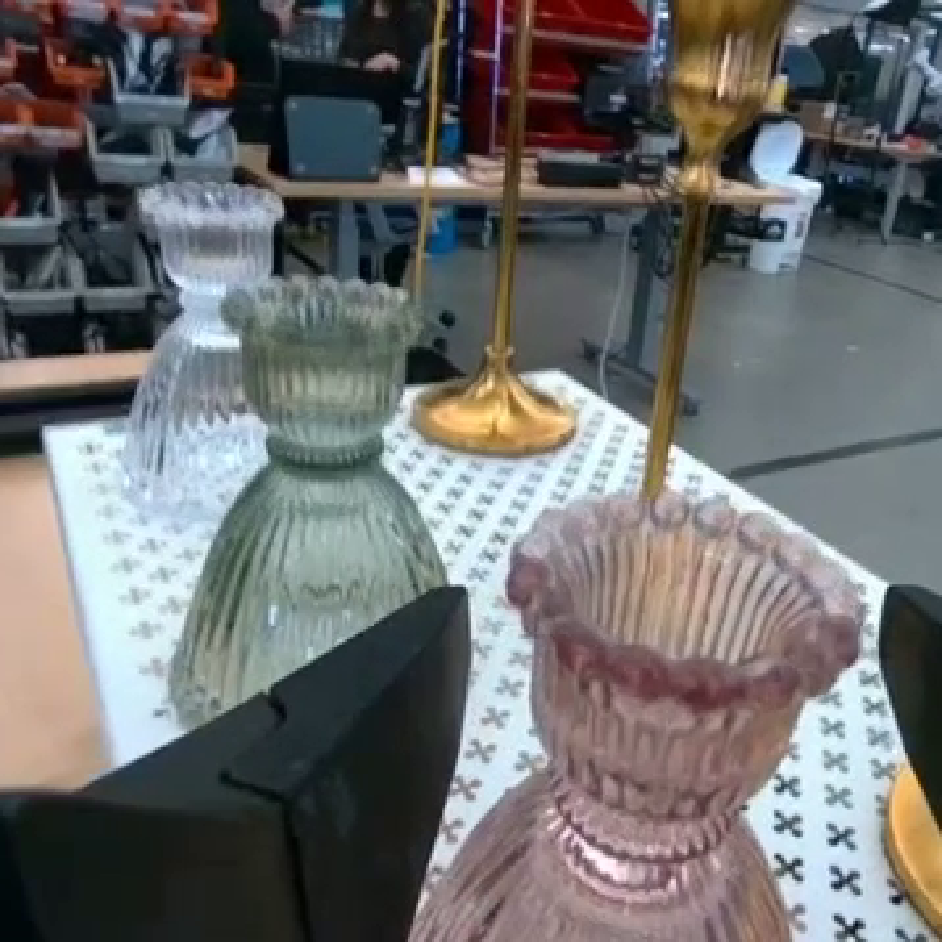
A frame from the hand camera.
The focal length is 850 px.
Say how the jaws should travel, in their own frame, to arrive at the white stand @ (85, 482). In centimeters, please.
Left by 17.1cm, down by 4.1cm, forward by 15.4cm
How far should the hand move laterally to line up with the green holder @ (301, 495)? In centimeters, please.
Left by 7.0cm
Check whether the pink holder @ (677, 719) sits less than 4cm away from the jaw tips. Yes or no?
Yes
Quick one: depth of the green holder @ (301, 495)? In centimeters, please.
About 17.7cm
